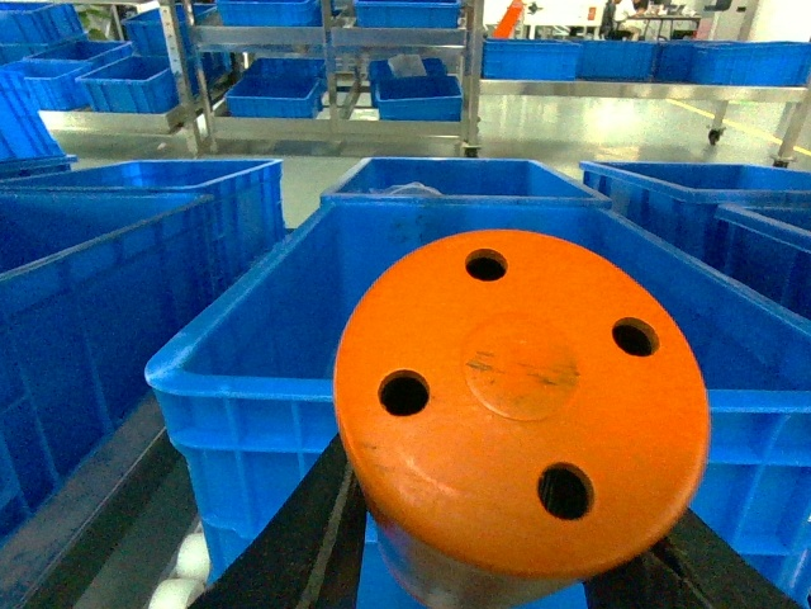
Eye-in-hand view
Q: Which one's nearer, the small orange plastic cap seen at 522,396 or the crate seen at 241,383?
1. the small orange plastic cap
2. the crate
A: 1
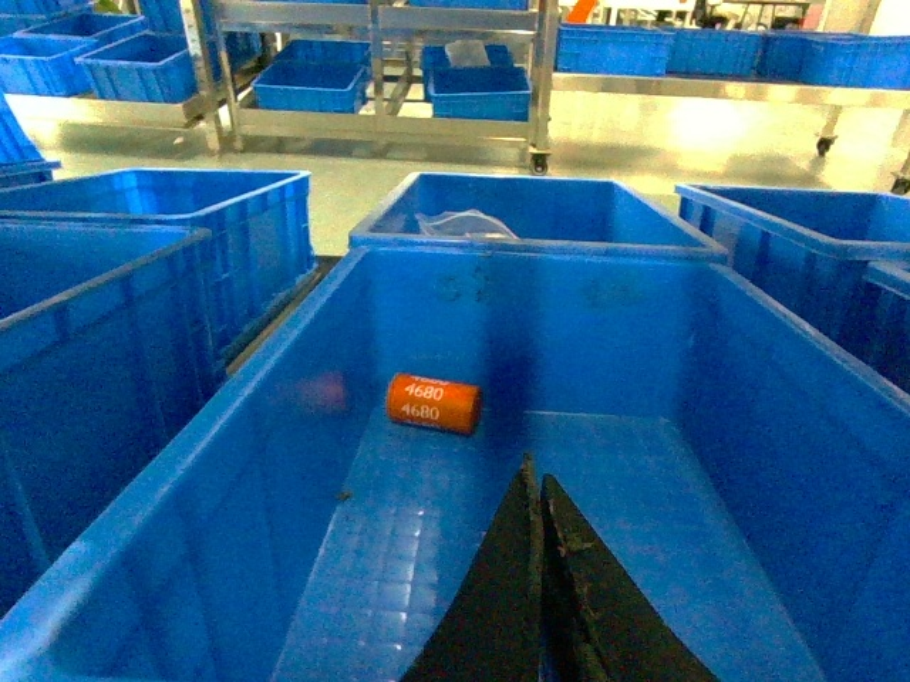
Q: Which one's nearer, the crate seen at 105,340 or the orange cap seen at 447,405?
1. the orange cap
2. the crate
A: 2
